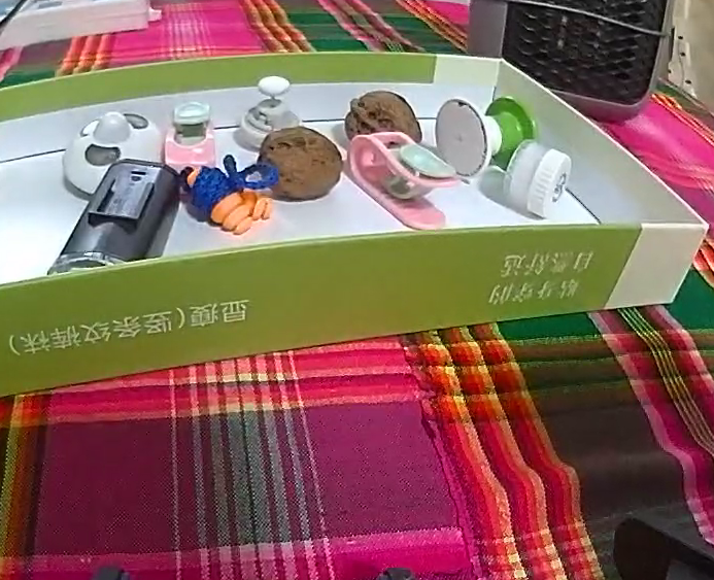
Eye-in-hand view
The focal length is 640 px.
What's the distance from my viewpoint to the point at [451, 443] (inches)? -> around 6.0 inches
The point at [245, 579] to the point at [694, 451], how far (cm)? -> around 13.3 centimetres
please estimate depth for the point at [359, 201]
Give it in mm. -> around 235 millimetres
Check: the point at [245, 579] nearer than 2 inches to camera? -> no
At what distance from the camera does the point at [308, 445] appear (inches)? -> around 5.8 inches
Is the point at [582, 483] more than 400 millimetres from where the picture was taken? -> no
